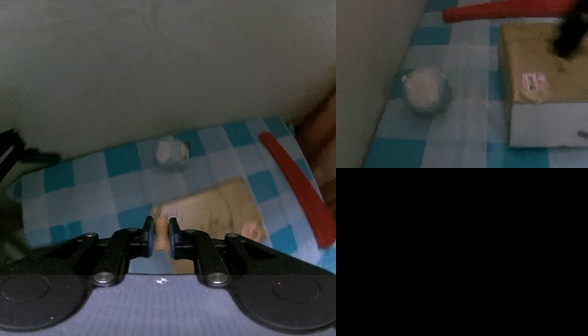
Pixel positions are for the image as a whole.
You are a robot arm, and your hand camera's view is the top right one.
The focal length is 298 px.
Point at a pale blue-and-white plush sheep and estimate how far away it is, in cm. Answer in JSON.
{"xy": [424, 91], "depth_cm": 27.0}
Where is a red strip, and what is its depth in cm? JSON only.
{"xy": [510, 10], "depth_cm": 44.3}
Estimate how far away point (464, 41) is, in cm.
39.9
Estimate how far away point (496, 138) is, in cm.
27.0
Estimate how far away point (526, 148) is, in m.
0.26
